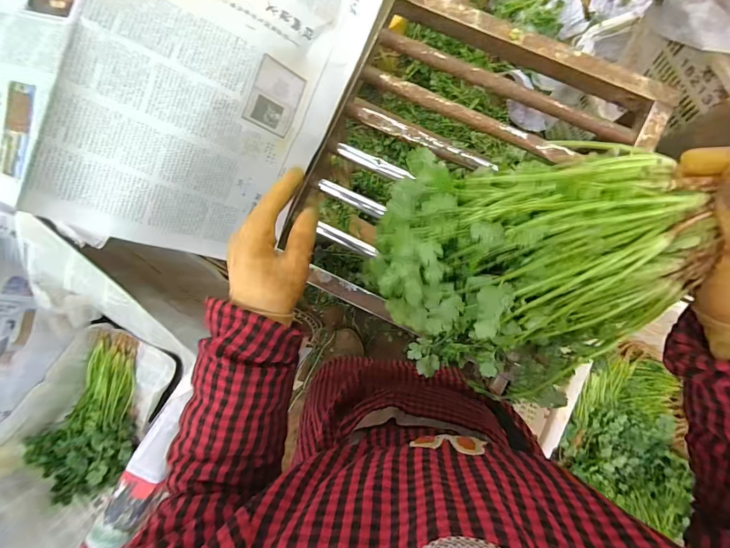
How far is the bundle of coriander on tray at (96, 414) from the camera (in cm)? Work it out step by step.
Edge pixels: (138, 343), (43, 477)
Physical size ≈ 31.9 cm
Apparent size = √((138 - 43)² + (477 - 343)²) = 164 px
Focal length ≈ 360 px
Distance = focal length × physical size / apparent size = 360 × 31.9 / 164 = 70.0 cm
